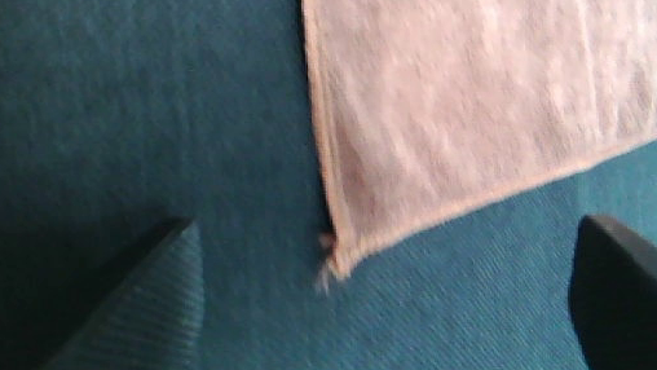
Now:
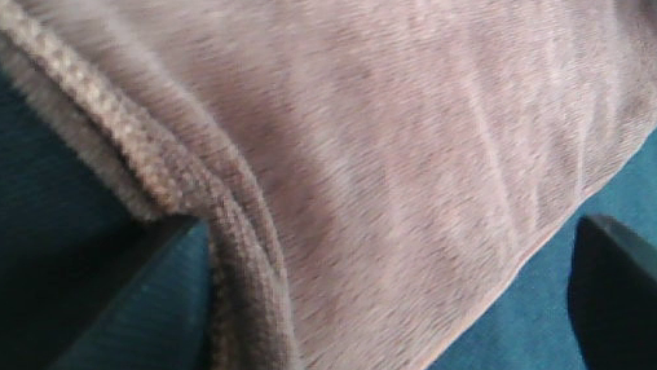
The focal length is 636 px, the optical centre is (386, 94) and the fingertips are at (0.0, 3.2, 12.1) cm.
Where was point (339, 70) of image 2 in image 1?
out of view
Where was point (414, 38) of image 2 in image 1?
out of view
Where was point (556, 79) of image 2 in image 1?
[641, 29]
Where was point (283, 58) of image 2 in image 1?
out of view
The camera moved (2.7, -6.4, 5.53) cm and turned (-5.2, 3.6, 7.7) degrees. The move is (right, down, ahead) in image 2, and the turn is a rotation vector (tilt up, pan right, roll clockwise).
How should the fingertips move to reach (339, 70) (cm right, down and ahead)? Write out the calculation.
Match in image 1: out of view, so can't triangulate
Depth by eye ≈ 14.7 cm
Right of the camera = (x − centre x) × depth / focal length = (339 − 386) × 14.7 / 636 = -1.1 cm
Down from the camera = (y − centre y) × depth / focal length = (70 − 94) × 14.7 / 636 = -0.6 cm
Offset = (right, down, depth) − fingertips = (-1.1, -0.6, 14.7) − (0.0, 3.2, 12.1) = (-1.1, -3.8, 2.6) cm
Between the fingers? no
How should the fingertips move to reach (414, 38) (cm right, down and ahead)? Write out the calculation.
Match in image 1: out of view, so can't triangulate
Depth by eye ≈ 16.9 cm
Right of the camera = (x − centre x) × depth / focal length = (414 − 386) × 16.9 / 636 = 0.7 cm
Down from the camera = (y − centre y) × depth / focal length = (38 − 94) × 16.9 / 636 = -1.5 cm
Offset = (right, down, depth) − fingertips = (0.7, -1.5, 16.9) − (0.0, 3.2, 12.1) = (0.7, -4.7, 4.8) cm
Between the fingers? no
